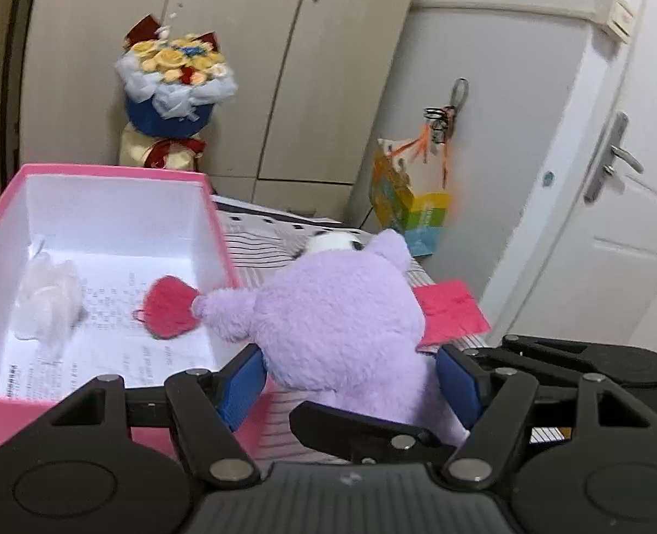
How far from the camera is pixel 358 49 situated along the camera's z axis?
108.2 cm

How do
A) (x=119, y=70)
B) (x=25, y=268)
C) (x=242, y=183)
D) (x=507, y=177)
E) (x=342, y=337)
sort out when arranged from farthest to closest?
(x=242, y=183) > (x=507, y=177) > (x=119, y=70) > (x=25, y=268) > (x=342, y=337)

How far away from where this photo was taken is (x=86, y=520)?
0.139ft

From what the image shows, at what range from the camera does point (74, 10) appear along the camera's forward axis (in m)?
0.685

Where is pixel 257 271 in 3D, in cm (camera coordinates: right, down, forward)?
(-8.8, 0.5, 50.1)

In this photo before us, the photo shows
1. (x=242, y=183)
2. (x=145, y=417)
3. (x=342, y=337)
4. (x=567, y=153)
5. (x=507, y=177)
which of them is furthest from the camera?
(x=242, y=183)

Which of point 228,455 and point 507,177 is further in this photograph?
point 507,177

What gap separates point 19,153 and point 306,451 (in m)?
1.048

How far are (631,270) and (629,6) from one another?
32.44 inches

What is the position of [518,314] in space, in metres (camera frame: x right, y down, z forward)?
(0.474, 0.122, 0.936)

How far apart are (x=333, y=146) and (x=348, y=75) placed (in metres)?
0.233

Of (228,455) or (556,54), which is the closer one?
(228,455)

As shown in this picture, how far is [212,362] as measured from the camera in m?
0.343

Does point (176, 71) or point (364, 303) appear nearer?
point (364, 303)

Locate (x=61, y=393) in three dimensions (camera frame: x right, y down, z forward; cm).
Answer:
(-21.2, 10.1, 26.0)

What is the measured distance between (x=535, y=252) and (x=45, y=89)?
124.5cm

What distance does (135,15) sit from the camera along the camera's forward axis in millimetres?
769

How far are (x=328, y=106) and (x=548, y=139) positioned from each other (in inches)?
26.51

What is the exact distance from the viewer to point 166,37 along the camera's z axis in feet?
2.352

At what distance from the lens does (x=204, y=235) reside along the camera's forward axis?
38.3 centimetres

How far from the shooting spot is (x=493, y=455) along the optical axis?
61 millimetres

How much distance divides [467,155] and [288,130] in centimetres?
52.5

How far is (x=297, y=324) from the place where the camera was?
149mm
